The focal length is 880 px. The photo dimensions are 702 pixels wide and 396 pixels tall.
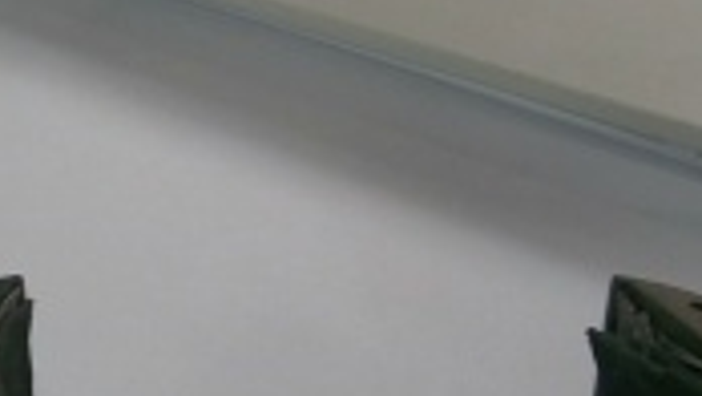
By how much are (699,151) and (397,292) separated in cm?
9.2

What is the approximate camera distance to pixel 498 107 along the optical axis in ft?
0.952

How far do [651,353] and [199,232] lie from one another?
7.85 inches

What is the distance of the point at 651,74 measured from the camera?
0.268 meters

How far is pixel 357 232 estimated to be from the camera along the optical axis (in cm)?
26.7

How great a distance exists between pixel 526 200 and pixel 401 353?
0.201ft

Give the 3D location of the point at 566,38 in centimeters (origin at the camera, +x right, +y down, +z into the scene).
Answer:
(6.4, -4.8, 28.4)

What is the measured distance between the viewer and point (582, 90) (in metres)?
0.269

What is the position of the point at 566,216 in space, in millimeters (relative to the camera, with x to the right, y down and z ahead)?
(60, 6, 260)

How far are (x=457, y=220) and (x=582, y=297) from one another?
0.043 metres

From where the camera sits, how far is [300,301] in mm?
254

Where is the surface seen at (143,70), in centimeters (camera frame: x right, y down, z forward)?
(-7.9, -4.7, 32.9)

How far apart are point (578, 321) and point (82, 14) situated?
233mm

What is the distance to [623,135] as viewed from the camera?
268 millimetres

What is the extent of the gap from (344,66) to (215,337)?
112 mm

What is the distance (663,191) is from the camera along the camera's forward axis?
0.260 meters

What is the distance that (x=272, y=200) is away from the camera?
28.0 centimetres

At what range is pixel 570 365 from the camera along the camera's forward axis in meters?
0.230
